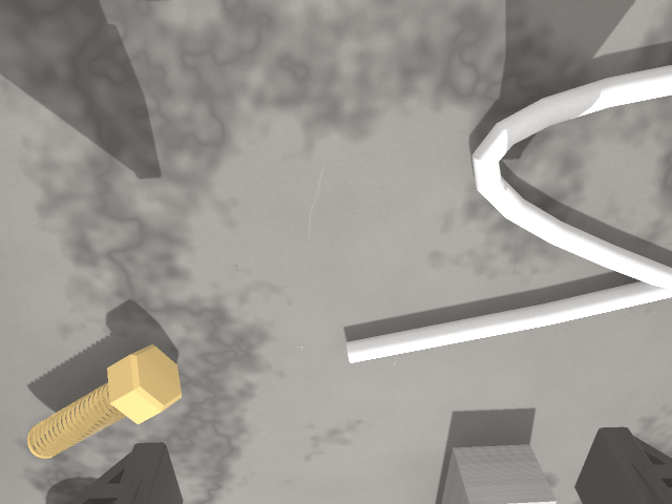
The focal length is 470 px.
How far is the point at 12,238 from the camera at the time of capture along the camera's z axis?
0.126 meters

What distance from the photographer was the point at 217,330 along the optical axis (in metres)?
0.145

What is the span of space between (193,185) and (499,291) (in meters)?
0.093

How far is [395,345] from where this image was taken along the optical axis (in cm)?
14.4

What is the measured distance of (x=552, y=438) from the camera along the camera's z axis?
0.180m

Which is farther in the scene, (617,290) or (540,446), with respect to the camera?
(540,446)

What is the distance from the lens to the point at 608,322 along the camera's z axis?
0.152m

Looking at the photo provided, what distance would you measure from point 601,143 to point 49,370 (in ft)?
0.569

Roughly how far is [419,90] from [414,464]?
141mm

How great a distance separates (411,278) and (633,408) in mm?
106

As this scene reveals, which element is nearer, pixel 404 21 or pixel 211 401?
pixel 404 21

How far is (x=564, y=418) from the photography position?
0.175 metres

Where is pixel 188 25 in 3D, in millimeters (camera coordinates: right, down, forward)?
(-32, -49, 102)

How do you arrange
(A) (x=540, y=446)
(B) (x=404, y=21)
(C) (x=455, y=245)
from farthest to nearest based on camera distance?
1. (A) (x=540, y=446)
2. (C) (x=455, y=245)
3. (B) (x=404, y=21)

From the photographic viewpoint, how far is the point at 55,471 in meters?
0.175

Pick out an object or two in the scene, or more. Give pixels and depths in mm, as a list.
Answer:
- bolt (127, 392): 131 mm

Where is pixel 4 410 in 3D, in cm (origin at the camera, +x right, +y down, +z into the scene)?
(-11.0, 5.2, 15.7)

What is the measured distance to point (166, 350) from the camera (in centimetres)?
14.8
